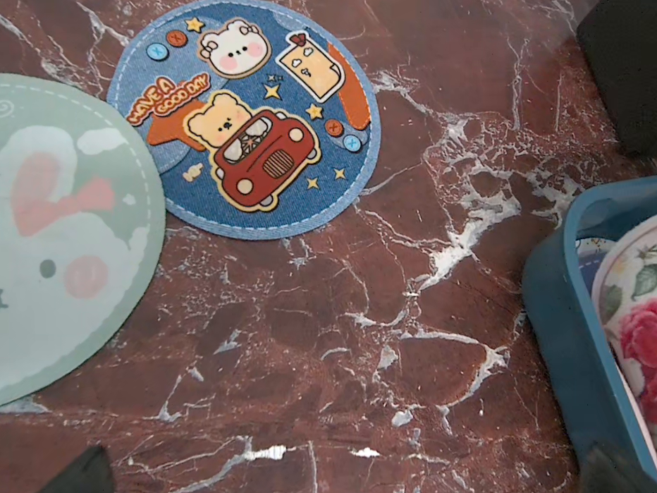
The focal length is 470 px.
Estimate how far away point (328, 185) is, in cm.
31.7
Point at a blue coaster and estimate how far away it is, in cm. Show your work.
Position in the image: (246, 96)
Edge pixels: (190, 4), (315, 228)
Size in the image = sqrt((315 - 190)^2 + (228 - 4)^2) = 257 px
Real size: about 18.0 cm
Distance = focal length * real size / size in the image = 470 * 18.0 / 257 = 32.9 cm
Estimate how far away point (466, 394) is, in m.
0.288
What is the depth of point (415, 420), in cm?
27.2
